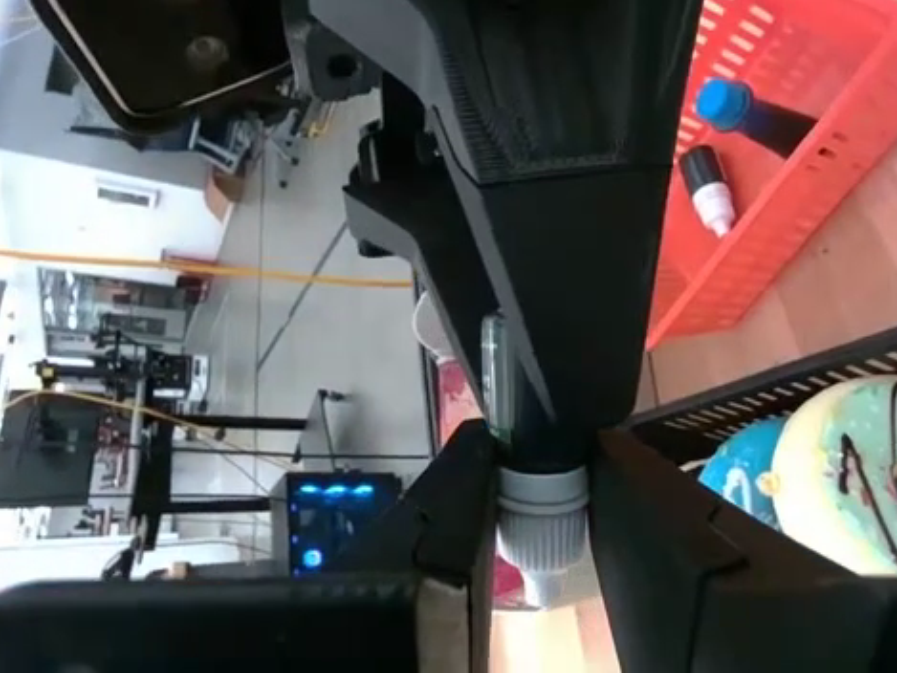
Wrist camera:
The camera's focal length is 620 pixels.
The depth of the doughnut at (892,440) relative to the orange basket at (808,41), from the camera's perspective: closer.
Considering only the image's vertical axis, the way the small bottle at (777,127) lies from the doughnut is up.
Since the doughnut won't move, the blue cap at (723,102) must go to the right in the image to meet it.
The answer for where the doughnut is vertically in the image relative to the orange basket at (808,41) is down.
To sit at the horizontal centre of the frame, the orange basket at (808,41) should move left.
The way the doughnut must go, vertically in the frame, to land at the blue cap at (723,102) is up.
